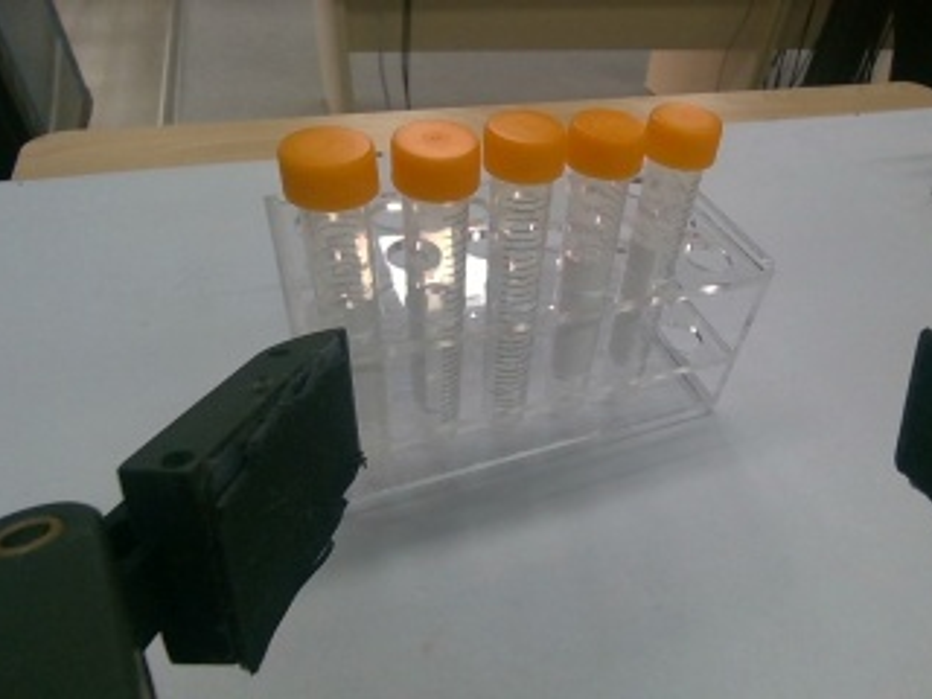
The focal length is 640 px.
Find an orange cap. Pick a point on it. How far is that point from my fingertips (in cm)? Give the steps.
Where the fingertips would meet: pixel (617, 360), depth: about 11.2 cm
Orange cap: pixel (327, 161), depth: about 13.5 cm
Forward = object depth - fingertip depth = 13.5 - 11.2 = 2.3 cm
Right of the fingertips: about -6.0 cm
Down from the fingertips: about -4.2 cm
Distance = sqrt(forward^2 + right^2 + down^2) = sqrt(2.3^2 + (-6.0)^2 + (-4.2)^2) = 7.7 cm
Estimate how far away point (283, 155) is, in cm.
13.5
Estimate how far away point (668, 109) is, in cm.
17.7
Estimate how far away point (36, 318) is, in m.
0.25
